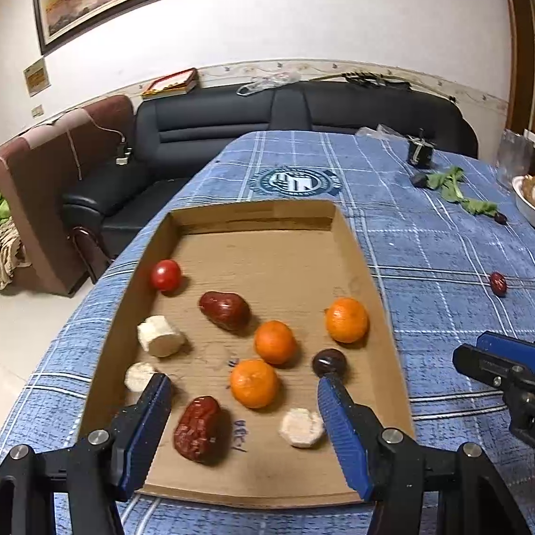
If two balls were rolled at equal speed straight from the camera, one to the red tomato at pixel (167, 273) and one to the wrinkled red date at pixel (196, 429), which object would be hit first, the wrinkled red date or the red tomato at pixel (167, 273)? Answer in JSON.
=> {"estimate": "the wrinkled red date"}
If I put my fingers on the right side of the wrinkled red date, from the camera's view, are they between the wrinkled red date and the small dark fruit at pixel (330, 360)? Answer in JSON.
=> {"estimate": "yes"}
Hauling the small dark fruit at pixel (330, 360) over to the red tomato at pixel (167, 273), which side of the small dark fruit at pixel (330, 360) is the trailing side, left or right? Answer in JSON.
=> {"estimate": "right"}
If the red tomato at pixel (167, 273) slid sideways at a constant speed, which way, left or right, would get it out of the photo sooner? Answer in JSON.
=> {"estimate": "left"}
